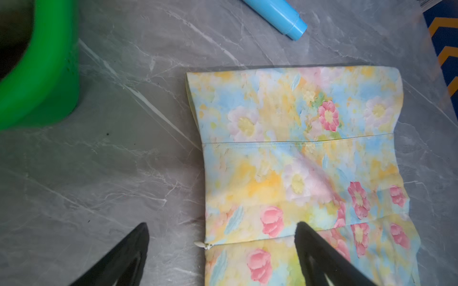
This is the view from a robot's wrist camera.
If a vertical line through the gripper splits the frame and I delete the piece lacking the light-blue plastic tube seen at column 275, row 11, is it the left or right piece that gets deleted?
left
If the green basket seen at column 40, row 86 is the target, which direction of camera turn would worsen the aim, right or left?
right
